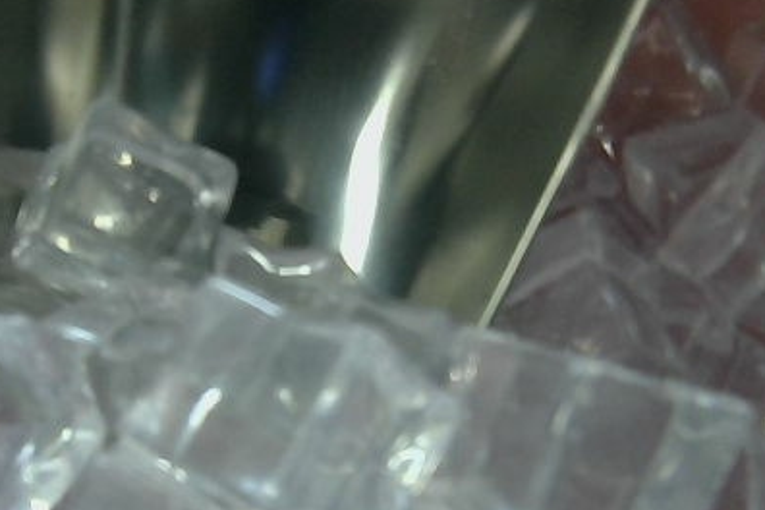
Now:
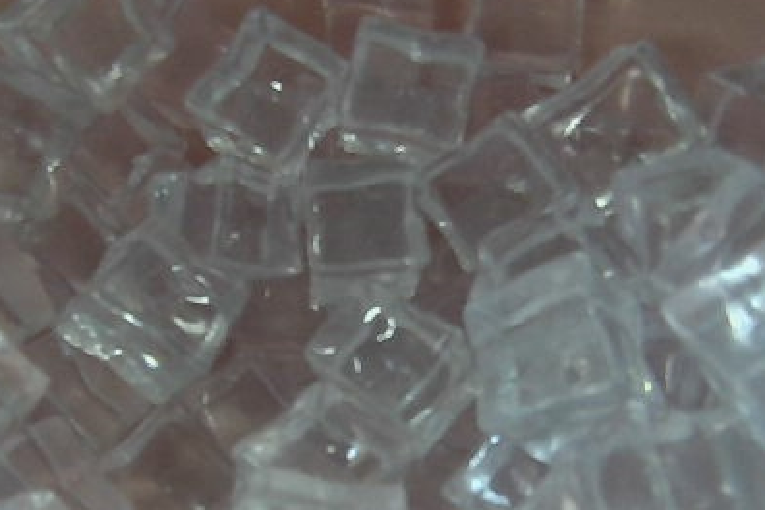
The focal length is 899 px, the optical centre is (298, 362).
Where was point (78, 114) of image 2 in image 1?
hidden
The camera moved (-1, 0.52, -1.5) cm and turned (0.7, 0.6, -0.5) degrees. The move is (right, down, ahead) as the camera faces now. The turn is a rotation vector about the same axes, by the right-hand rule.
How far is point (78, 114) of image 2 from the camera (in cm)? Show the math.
In image 1: hidden, so can't triangulate
Depth by eye ≈ 16.4 cm
